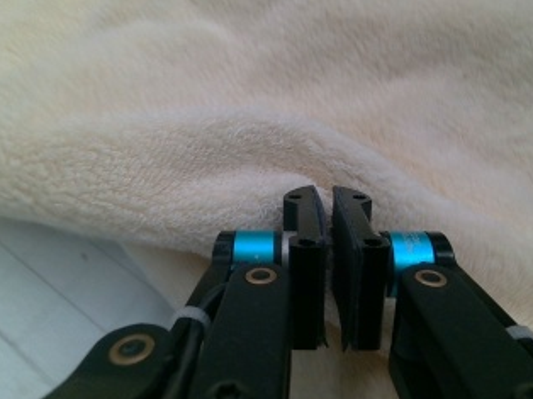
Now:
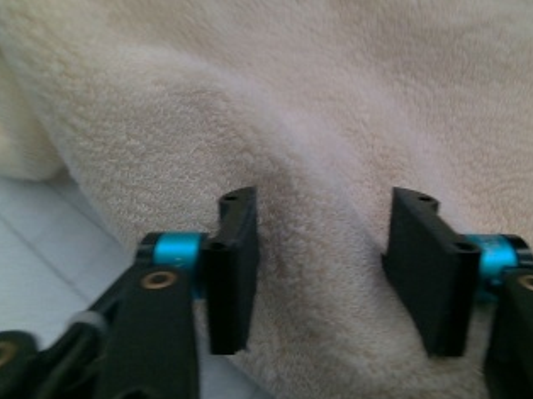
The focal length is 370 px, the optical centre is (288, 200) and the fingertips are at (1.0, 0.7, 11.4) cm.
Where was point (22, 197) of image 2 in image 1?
out of view
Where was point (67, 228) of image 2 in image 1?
[12, 284]
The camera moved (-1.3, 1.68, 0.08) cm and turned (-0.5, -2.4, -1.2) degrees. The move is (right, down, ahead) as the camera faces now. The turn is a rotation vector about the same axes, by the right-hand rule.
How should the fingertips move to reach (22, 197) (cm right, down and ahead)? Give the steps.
Match in image 1: out of view, so can't triangulate
Depth ≈ 14.3 cm
Right of the camera = (x − centre x) × depth / focal length = (22 − 288) × 14.3 / 370 = -10.3 cm
Down from the camera = (y − centre y) × depth / focal length = (197 − 200) × 14.3 / 370 = -0.1 cm
From the fingertips = (right, down, depth) − fingertips = (-10.3, -0.1, 14.3) − (1.0, 0.7, 11.4) = (-11.3, -0.8, 2.9) cm
Is that point where the fingertips would close? no
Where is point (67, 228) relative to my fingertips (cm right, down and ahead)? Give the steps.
Match in image 1: (12, 284)
Lens distortion: small
Without the rotation = (12, 284) rotated by (0.5, 2.4, 1.2) degrees = (34, 273)
Shift in y = 273 − 228 = 45 px
Pixels from centre = 273 − 200 = 73 px
Depth = (focal length × move down − pixels from centre × move ahead) / shift = (370 × 1.68 − 73 × 0.08) / 45 = (621.6 − 5.84) / 45 = 615.76 / 45 = 13.7 cm
Right of the camera = (x − centre x) × depth / focal length = (67 − 288) × 13.7 / 370 = -8.2 cm
Down from the camera = (y − centre y) × depth / focal length = (228 − 200) × 13.7 / 370 = 1.0 cm
From the fingertips = (right, down, depth) − fingertips = (-8.2, 1.0, 13.7) − (1.0, 0.7, 11.4) = (-9.2, 0.3, 2.3) cm
Is that point where the fingertips would close? no
